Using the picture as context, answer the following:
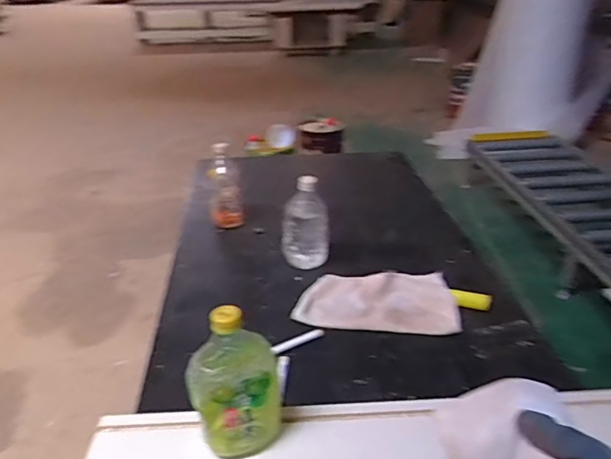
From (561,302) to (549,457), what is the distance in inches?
89.88

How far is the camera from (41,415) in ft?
5.697

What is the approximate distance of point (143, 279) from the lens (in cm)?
263.2

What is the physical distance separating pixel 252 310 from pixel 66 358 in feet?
4.345

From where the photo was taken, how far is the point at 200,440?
0.646 meters

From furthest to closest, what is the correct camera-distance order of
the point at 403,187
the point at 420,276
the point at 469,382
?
the point at 403,187 → the point at 420,276 → the point at 469,382

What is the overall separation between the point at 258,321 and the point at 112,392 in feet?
3.983

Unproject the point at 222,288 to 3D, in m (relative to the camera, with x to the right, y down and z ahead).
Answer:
(-0.161, 0.115, 0.996)

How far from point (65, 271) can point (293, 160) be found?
1612 millimetres

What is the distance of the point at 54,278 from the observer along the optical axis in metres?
2.573

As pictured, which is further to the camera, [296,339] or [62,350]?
[62,350]

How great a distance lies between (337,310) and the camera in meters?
0.967

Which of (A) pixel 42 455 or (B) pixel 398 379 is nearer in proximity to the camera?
(B) pixel 398 379

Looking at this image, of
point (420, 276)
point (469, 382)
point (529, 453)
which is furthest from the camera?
point (420, 276)

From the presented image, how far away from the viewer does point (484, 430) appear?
0.500 metres

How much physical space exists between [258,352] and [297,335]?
30.5 centimetres

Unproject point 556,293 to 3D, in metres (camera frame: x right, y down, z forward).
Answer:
(1.256, 0.319, 2.565)

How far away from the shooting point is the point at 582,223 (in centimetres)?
263.6

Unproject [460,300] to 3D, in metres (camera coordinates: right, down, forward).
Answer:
(0.299, 0.137, 0.988)

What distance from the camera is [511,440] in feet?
1.620

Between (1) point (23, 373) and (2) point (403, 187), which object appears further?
(1) point (23, 373)

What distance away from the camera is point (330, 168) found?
1608mm

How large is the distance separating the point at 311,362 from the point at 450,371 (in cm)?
22.6
